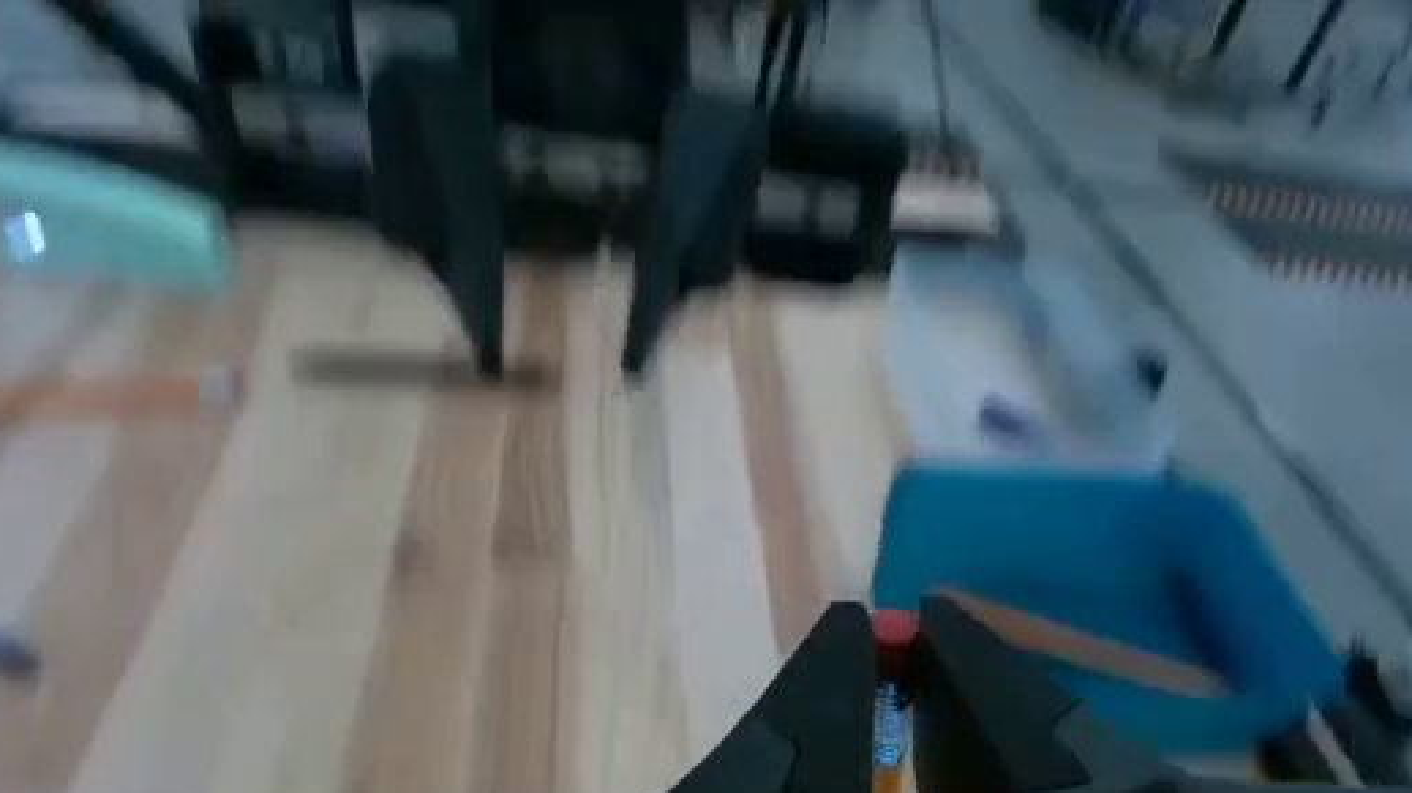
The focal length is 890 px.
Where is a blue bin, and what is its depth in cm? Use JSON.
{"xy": [1127, 557], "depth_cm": 47.9}
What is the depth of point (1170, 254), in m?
2.94
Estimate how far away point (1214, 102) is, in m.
4.20
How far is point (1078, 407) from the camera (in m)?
0.57
